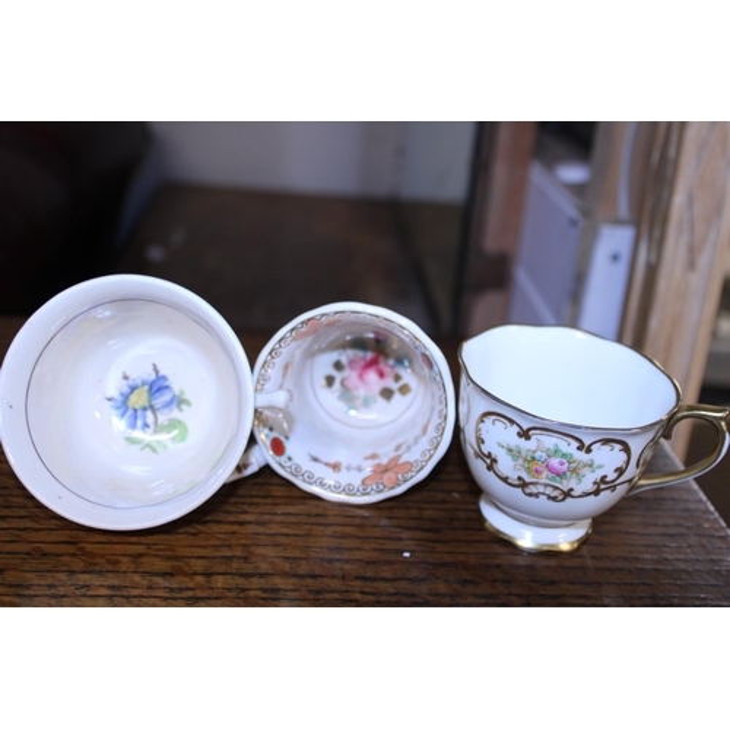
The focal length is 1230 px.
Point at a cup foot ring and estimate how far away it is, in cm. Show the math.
Position in the image: (533, 532)
Endpoints: (485, 520), (583, 542)
Apparent size = √((583 − 485)² + (542 − 520)²) = 100 px
Actual size ≈ 3.6 cm
Distance from the camera = focal length × actual size / apparent size = 1230 × 3.6 / 100 = 44.3 cm
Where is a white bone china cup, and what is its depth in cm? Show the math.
Position in the image: (352, 403)
Endpoints: (254, 392), (454, 413)
Apparent size = √((454 − 254)² + (413 − 392)²) = 201 px
Actual size ≈ 7.7 cm
Distance from the camera = focal length × actual size / apparent size = 1230 × 7.7 / 201 = 47.1 cm
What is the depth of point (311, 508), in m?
0.453
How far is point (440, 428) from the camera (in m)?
0.444
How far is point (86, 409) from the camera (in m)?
0.455
